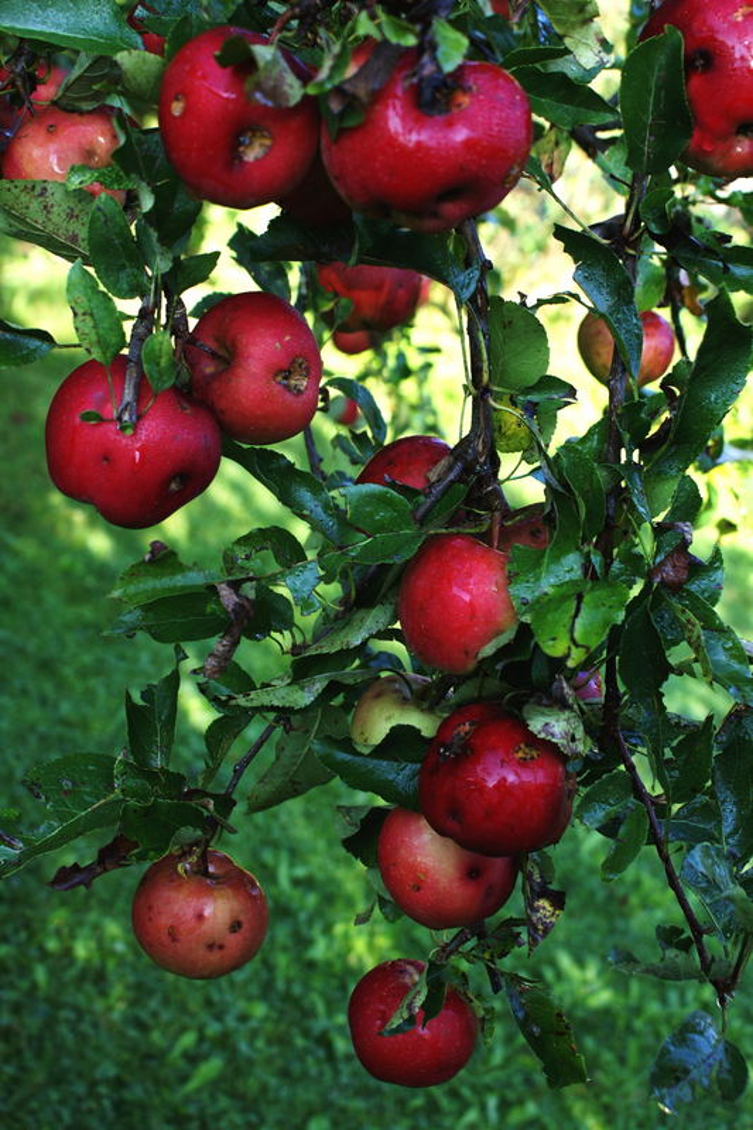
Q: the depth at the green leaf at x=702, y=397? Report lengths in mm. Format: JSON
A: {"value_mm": 713}
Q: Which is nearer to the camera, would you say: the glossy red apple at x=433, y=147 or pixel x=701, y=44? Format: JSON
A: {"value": "glossy red apple at x=433, y=147"}
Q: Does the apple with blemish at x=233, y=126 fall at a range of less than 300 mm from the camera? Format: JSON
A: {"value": false}
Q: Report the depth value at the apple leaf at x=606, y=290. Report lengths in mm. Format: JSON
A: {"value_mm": 726}
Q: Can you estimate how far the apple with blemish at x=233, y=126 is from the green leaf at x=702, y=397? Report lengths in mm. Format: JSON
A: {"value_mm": 213}
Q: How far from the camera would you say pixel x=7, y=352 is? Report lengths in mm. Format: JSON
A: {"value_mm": 746}
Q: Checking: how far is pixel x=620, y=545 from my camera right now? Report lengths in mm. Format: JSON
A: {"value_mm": 732}
